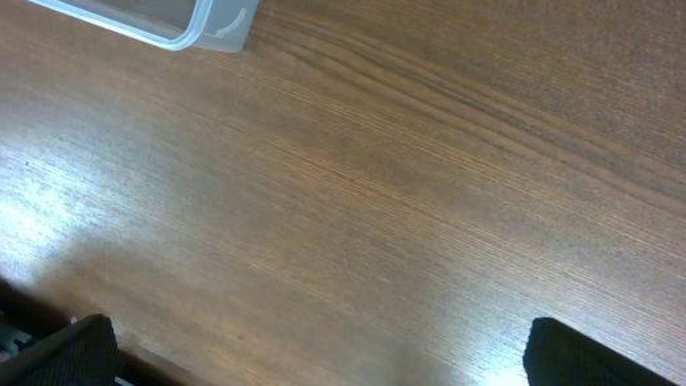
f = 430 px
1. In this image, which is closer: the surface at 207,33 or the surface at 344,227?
The surface at 207,33, it seems.
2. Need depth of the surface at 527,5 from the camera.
I'd estimate 30.3 cm.
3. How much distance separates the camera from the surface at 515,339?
Somewhere near 34.4 cm.
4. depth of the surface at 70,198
It's about 38.9 cm away.
